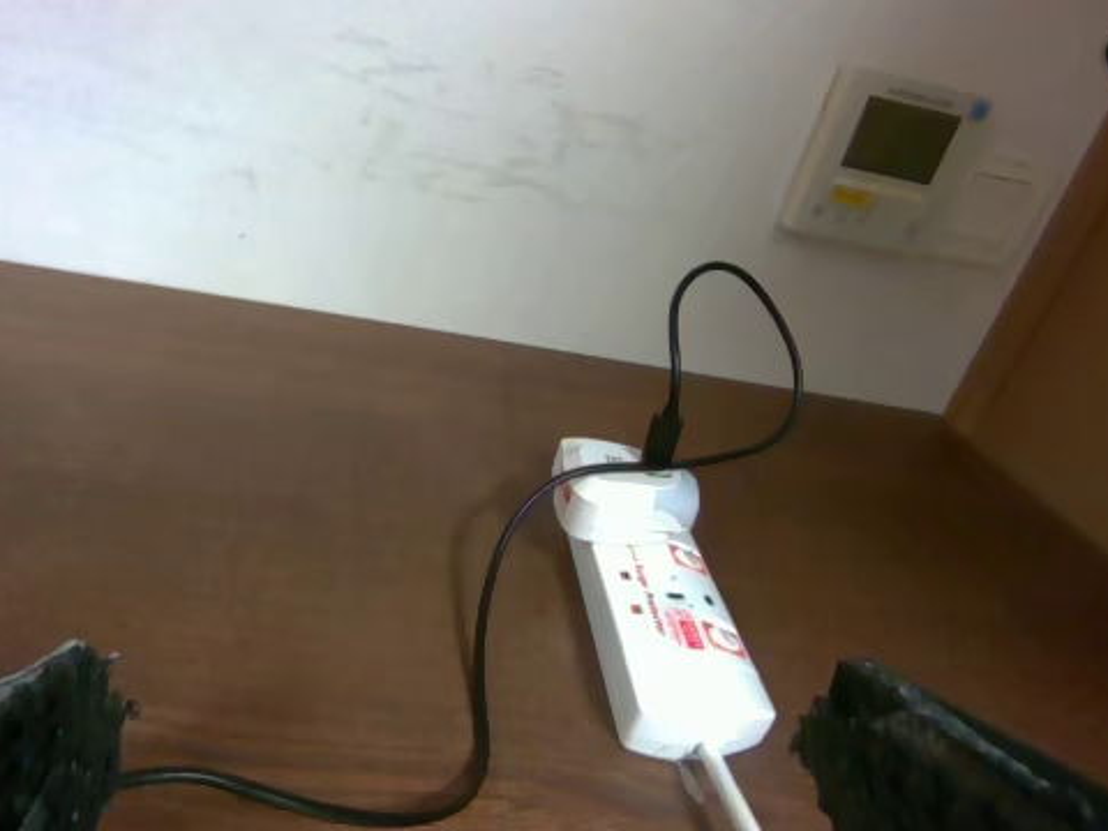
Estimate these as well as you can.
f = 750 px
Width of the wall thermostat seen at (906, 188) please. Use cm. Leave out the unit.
12.9

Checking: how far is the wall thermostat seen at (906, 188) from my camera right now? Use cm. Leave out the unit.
61.0

